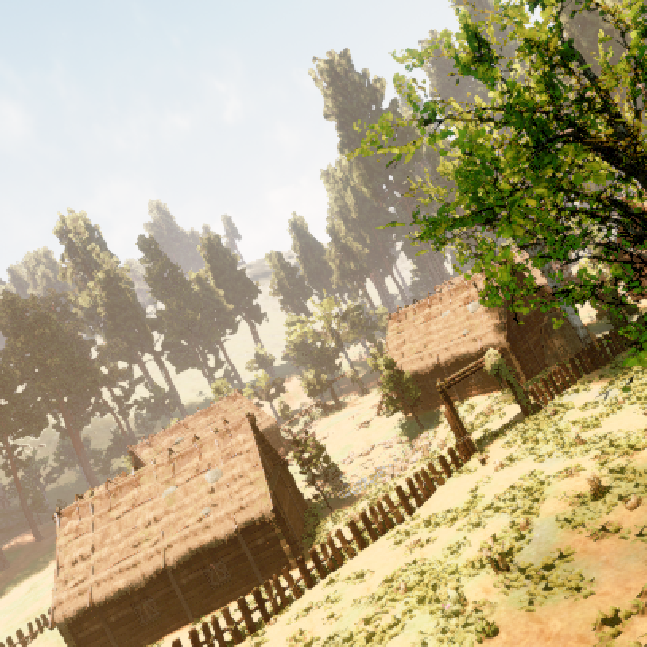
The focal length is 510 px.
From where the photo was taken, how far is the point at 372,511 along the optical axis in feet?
69.2

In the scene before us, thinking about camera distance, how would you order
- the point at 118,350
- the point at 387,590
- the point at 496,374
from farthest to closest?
the point at 118,350 → the point at 496,374 → the point at 387,590

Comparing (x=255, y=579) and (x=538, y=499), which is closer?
(x=538, y=499)

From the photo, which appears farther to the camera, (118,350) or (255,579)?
(118,350)

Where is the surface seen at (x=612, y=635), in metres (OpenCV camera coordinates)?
(5.34, 5.72, 9.42)

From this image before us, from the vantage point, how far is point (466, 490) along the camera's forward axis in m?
20.3

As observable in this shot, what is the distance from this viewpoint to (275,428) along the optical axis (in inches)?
2068

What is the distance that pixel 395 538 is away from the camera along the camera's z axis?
785 inches

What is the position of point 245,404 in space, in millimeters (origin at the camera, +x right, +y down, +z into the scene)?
(-8079, 8463, 54164)

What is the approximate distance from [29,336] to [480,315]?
57442 mm

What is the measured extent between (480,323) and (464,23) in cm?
3198

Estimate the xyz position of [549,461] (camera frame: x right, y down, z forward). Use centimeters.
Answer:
(833, 507, 1867)

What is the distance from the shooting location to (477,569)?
1425cm

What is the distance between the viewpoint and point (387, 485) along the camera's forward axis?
30.9 metres

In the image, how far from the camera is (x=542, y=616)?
11.1 m

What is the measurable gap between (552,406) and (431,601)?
1329cm

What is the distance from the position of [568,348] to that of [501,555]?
20.7 metres

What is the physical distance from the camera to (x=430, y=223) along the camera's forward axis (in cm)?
762

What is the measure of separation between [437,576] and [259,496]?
14.0 meters

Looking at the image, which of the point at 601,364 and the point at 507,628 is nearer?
the point at 507,628

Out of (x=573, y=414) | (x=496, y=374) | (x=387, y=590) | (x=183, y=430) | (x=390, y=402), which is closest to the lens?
(x=387, y=590)

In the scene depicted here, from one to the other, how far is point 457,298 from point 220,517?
75.4ft

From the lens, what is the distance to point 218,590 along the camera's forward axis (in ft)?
88.9
